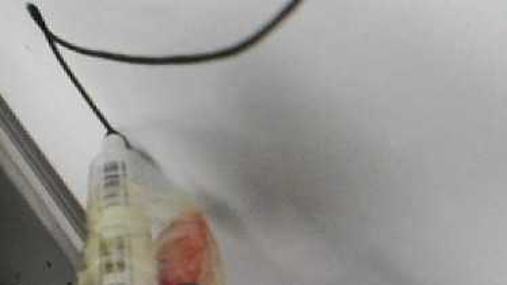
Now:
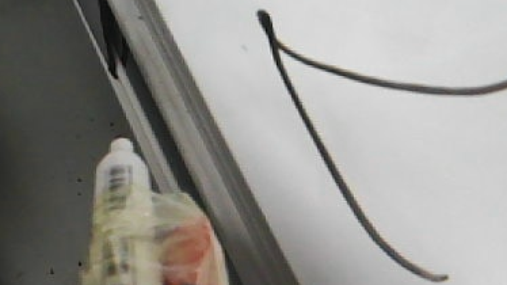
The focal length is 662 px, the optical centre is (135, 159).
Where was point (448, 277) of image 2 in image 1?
hidden
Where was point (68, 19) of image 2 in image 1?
hidden
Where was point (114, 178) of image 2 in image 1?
moved
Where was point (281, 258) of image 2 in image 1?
hidden
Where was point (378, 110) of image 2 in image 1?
[154, 90]
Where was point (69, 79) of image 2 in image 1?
hidden
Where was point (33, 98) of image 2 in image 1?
out of view
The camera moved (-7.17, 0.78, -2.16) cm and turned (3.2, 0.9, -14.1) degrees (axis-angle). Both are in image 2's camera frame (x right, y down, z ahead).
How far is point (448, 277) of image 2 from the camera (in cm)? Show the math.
In image 1: hidden, so can't triangulate
Depth ≈ 19.9 cm
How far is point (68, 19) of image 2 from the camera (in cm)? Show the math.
In image 1: hidden, so can't triangulate
Depth ≈ 128.5 cm
